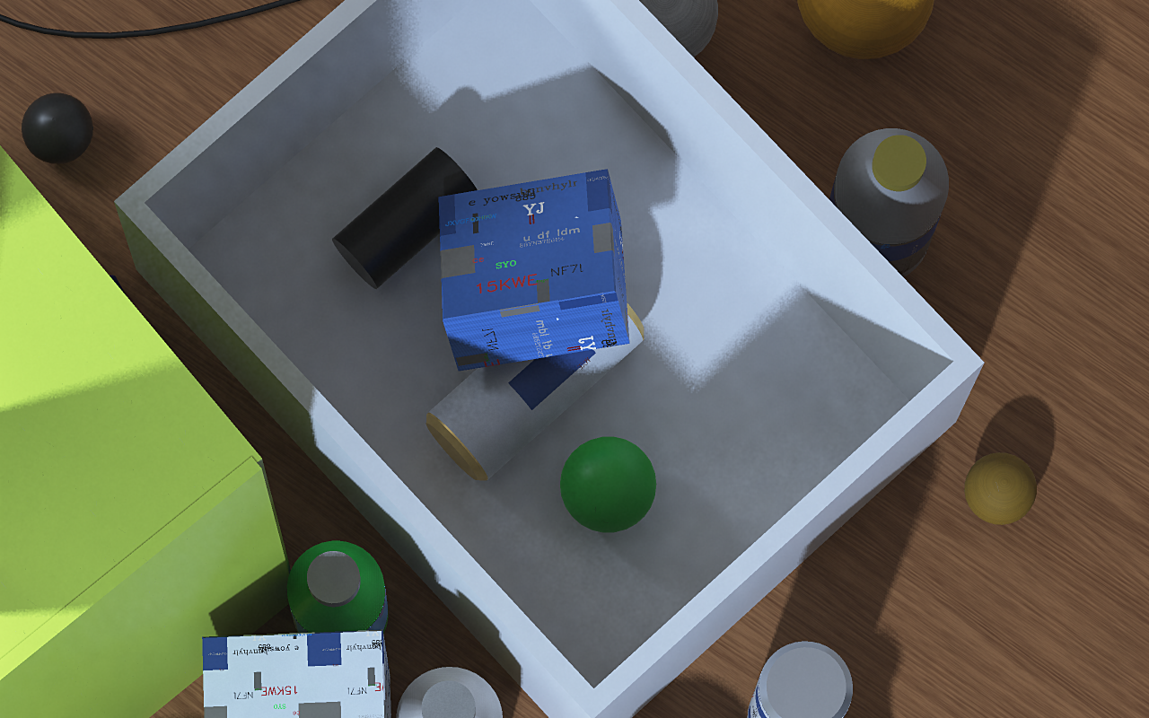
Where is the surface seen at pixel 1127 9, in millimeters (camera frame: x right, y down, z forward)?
(338, -213, 2897)

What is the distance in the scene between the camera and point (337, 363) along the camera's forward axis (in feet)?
9.316

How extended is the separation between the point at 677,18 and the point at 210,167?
30.0cm

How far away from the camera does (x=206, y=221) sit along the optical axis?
111.49 inches

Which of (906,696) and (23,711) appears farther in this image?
(906,696)

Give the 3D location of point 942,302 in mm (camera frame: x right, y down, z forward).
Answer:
(222, -34, 2857)

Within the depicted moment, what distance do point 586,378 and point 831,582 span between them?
0.626 feet

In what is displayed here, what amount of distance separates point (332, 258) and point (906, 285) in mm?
374

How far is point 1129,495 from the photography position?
283.3 centimetres

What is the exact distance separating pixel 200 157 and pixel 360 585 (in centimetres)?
26.0

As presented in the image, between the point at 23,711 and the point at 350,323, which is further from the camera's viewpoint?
the point at 350,323

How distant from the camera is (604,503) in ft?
9.094

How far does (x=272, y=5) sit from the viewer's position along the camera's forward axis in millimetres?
2885

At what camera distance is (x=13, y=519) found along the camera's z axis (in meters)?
2.404

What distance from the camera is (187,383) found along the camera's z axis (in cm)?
242.0

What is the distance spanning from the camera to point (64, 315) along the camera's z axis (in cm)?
242.7

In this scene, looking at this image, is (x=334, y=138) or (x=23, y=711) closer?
(x=23, y=711)

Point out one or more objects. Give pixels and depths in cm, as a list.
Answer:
- bottle [893,193]: 271.6 cm
